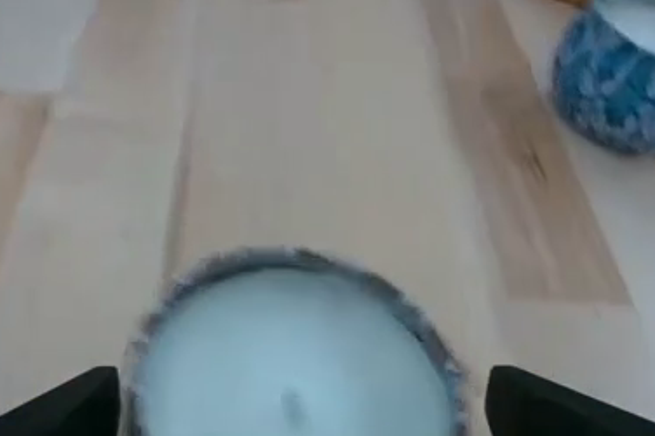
### How far do I shift left or right to line up with the white tealight at x=293, y=412, in millimeters?
left by 3mm

### fingertips to the small cup at x=641, y=102, full move in tool frame pls
(A) left by 109mm, then up by 53mm, then forward by 87mm
(B) right by 109mm, then down by 53mm, then forward by 87mm
(C) left by 109mm, then down by 53mm, then forward by 87mm
(D) right by 109mm, then up by 53mm, then forward by 87mm
(D)

